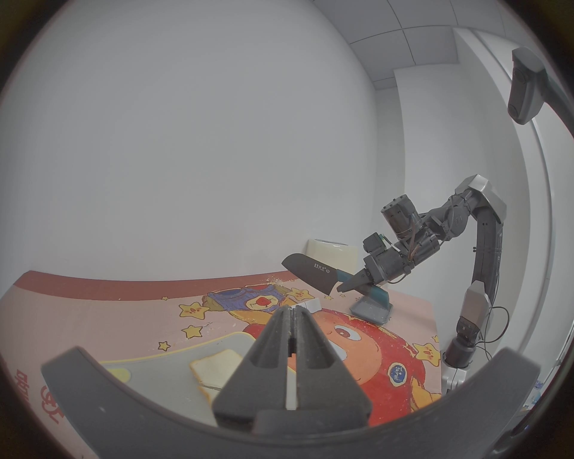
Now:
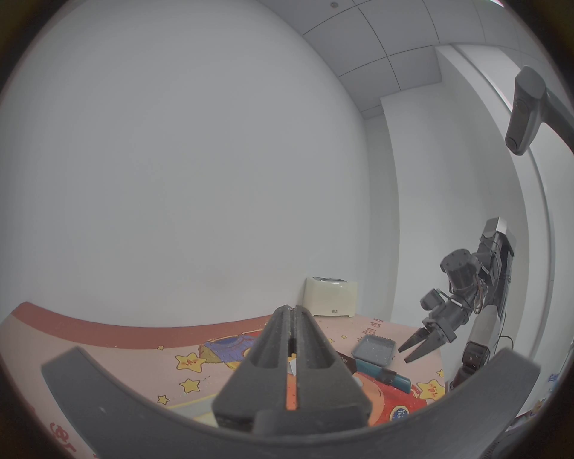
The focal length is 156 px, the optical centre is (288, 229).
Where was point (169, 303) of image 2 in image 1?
[174, 255]
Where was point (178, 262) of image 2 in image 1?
[184, 215]
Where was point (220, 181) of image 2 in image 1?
[226, 136]
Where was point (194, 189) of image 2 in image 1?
[200, 143]
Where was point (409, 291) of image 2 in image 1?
hidden
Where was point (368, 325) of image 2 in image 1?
hidden
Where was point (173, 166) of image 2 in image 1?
[180, 120]
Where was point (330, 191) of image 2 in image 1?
[336, 156]
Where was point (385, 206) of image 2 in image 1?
[390, 179]
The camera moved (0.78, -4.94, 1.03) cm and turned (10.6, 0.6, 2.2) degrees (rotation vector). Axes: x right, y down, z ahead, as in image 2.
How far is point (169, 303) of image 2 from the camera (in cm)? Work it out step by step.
Same point in image 1: (174, 255)
Lens distortion: too large to triangulate
Depth ≈ 33.6 cm
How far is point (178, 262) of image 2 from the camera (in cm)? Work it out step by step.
Same point in image 1: (184, 215)
Lens distortion: too large to triangulate
Depth ≈ 36.9 cm
